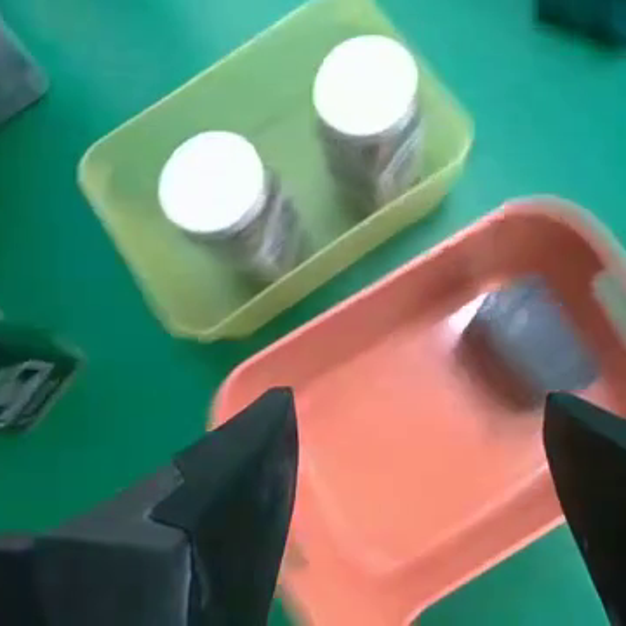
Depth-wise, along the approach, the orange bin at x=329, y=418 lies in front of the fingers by 197 millimetres.
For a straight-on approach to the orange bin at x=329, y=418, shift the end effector 35 millimetres left and 119 millimetres down.
